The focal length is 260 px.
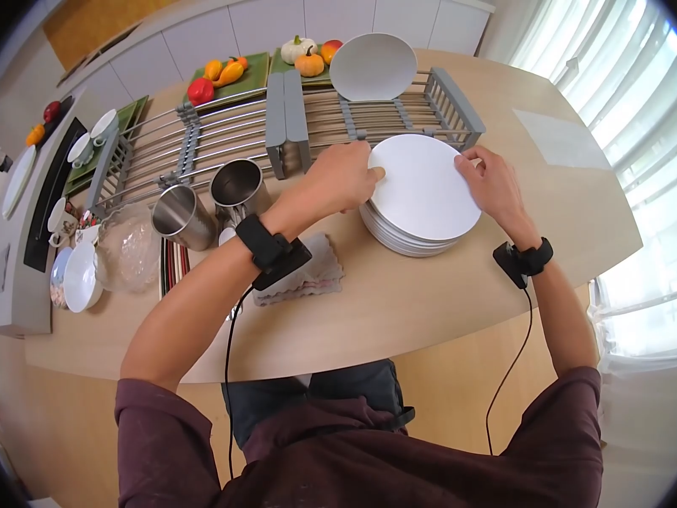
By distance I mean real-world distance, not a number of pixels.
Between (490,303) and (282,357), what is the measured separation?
33.1cm

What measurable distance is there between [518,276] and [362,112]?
1.363 ft

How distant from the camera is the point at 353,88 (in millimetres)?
449

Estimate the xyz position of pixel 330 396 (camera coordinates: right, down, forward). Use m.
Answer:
(-0.018, 0.295, 0.485)

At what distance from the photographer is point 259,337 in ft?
1.153

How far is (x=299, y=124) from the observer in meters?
0.362

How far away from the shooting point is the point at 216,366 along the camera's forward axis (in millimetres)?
352

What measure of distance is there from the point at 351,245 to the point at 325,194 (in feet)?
0.533

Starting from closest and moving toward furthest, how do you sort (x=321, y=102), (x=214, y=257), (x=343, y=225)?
(x=214, y=257), (x=343, y=225), (x=321, y=102)

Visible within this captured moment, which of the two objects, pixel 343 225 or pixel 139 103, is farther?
pixel 139 103

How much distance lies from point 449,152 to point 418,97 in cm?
25.9

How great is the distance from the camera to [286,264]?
0.876 ft

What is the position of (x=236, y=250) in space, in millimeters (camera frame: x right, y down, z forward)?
(-86, -3, 210)

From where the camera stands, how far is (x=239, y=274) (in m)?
0.211

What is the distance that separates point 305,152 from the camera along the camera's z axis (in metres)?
0.375

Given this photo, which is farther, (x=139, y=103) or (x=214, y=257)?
(x=139, y=103)

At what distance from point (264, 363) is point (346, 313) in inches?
5.54

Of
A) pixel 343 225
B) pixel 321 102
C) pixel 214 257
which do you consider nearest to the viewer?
pixel 214 257

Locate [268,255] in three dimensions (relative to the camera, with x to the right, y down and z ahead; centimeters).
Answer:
(-5.8, 0.1, 20.9)

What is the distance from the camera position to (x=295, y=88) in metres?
0.391

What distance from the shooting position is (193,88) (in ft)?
1.469

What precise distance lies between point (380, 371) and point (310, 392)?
0.162 metres
